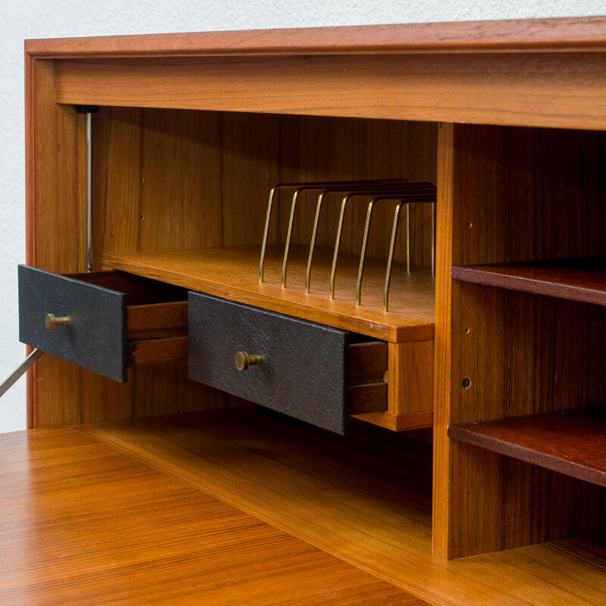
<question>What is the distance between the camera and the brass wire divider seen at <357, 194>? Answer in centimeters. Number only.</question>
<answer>162.0</answer>
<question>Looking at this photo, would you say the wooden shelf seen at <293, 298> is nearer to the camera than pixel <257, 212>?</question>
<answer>yes</answer>
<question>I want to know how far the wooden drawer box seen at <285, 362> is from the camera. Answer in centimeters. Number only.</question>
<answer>155.7</answer>
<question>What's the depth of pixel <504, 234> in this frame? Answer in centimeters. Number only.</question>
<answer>148.5</answer>
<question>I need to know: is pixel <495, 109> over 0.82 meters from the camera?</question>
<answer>yes</answer>
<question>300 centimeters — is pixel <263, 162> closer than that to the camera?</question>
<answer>yes</answer>
